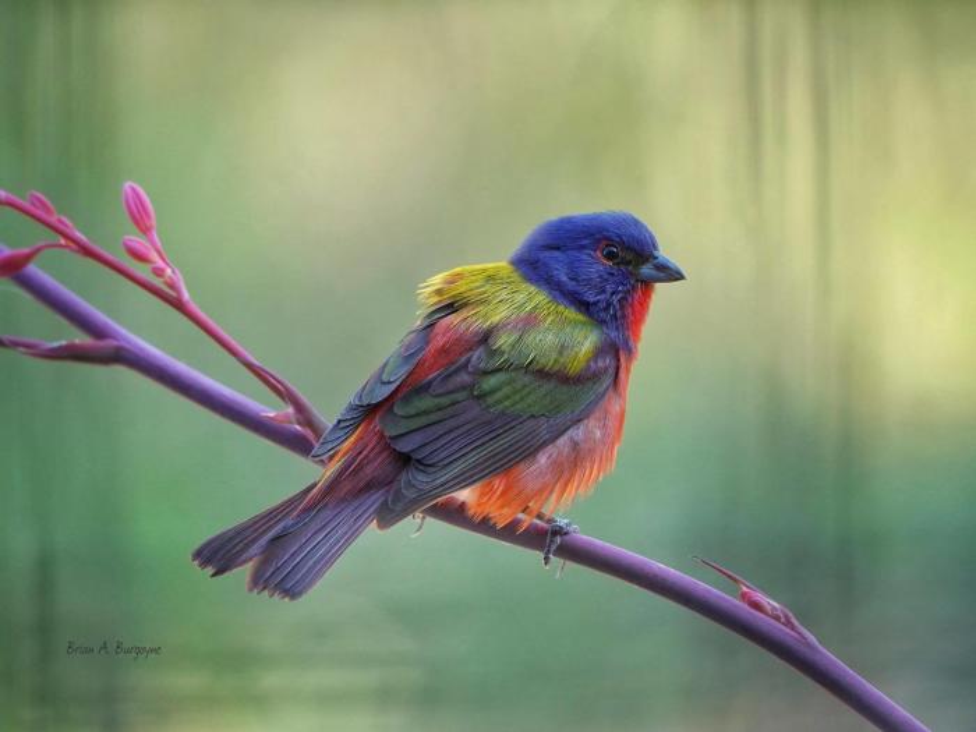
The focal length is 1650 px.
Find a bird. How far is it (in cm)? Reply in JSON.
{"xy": [477, 403], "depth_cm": 36.3}
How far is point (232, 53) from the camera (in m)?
0.435
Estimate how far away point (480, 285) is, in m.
0.385
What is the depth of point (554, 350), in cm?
37.8
